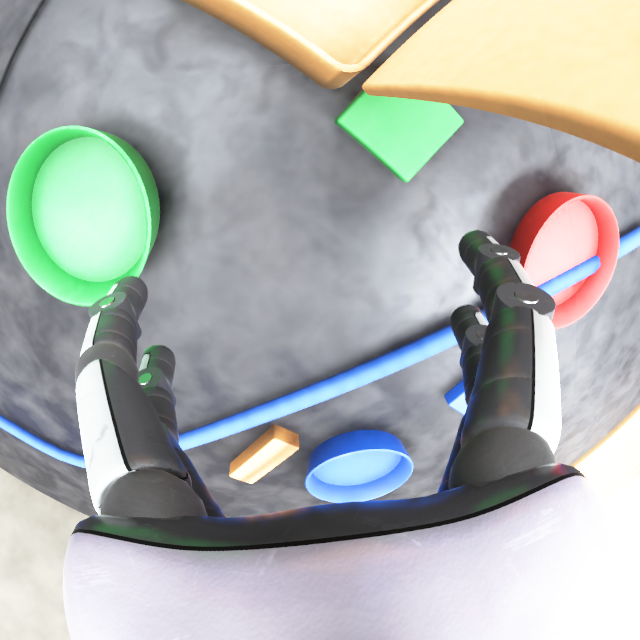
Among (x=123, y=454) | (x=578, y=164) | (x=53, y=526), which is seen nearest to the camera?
(x=123, y=454)

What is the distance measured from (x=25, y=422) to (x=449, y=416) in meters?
0.488

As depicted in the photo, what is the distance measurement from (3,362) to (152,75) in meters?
0.304

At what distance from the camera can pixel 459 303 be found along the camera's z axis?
0.227m

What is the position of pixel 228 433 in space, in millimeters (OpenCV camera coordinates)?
(-78, 97, 260)

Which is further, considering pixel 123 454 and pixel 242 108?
pixel 242 108

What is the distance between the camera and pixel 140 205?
16.0 centimetres

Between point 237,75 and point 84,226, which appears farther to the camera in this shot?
point 84,226

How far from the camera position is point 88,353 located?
0.073 metres

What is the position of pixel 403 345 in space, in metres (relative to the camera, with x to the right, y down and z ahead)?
(0.063, 0.019, 0.240)

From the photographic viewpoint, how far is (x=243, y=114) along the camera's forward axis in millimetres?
148

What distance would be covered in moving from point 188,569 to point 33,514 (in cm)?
70.0

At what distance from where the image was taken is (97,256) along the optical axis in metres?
0.172

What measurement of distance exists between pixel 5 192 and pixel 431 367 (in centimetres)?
36.2

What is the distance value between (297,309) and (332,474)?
20.3 centimetres

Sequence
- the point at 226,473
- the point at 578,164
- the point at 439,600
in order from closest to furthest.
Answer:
the point at 439,600 → the point at 578,164 → the point at 226,473

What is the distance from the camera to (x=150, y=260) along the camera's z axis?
18.8 cm

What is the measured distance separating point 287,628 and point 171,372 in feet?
0.427

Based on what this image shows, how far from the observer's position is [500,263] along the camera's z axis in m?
0.093

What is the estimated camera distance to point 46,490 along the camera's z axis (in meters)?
0.364

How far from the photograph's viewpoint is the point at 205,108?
0.143 meters

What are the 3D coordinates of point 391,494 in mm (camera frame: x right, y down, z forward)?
(95, 232, 385)
